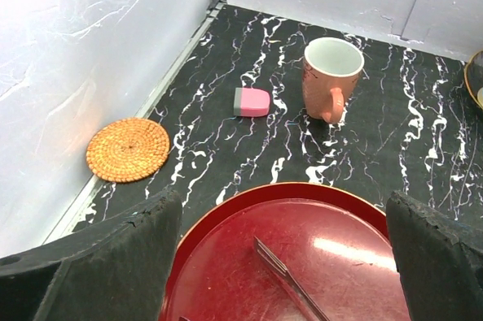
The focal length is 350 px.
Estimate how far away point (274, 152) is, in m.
0.499
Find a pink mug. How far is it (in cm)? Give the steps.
Location: (334, 59)
Edge pixels: (311, 116), (341, 40)
Apparent size = sqrt((341 - 311)^2 + (116 - 40)^2) = 82 px
Physical size ≈ 11.5 cm
Depth = focal length * physical size / apparent size = 350 * 11.5 / 82 = 49.1 cm
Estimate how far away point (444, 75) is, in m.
0.639
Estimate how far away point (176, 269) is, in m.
0.378
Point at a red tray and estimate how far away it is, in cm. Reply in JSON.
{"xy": [317, 225], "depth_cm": 43.5}
